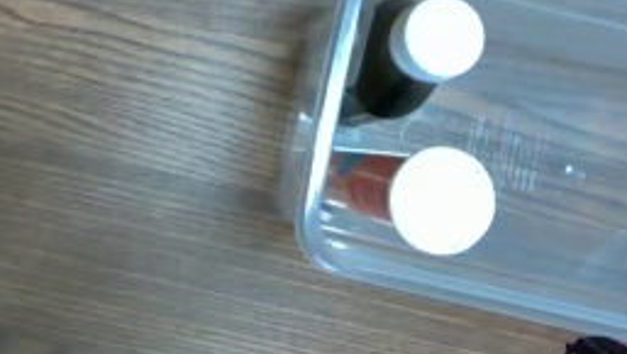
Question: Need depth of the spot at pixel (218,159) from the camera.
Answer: 38.8 centimeters

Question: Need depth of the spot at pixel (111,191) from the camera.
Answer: 37.5 centimeters

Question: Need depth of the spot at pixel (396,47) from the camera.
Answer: 29.6 centimeters

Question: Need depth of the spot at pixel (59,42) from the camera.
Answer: 36.7 centimeters

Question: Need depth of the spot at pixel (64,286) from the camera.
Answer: 37.1 centimeters

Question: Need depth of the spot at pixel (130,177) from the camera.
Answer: 37.7 centimeters

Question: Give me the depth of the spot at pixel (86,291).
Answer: 37.4 centimeters

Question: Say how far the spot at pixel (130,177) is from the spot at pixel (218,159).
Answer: 4.4 centimeters

